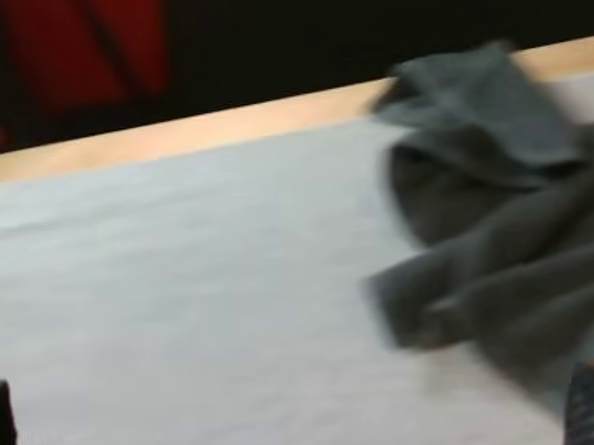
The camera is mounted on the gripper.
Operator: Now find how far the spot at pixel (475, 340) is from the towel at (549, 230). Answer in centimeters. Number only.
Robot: 9.0
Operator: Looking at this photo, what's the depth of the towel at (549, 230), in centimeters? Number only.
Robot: 58.5
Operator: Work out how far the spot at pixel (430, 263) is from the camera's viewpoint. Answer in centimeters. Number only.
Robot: 58.4
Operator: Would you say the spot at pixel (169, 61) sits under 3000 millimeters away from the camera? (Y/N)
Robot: Y.
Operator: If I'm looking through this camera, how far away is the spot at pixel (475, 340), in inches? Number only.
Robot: 21.6
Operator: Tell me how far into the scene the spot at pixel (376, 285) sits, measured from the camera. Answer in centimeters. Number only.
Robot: 58.7
